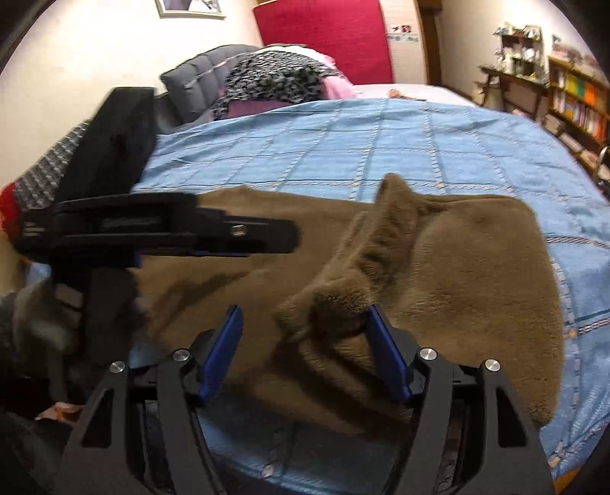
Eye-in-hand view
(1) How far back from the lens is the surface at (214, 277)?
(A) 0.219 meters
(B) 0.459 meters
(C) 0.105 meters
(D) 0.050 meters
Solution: A
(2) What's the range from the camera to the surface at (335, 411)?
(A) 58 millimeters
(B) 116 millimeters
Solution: B
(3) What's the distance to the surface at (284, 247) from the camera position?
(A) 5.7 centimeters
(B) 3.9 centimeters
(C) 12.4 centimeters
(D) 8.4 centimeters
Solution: C
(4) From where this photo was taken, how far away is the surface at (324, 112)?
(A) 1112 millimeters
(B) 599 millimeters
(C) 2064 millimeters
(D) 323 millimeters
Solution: B
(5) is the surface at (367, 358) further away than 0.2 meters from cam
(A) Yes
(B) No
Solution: B
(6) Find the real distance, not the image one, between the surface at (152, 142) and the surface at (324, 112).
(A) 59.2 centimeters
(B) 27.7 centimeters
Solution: A
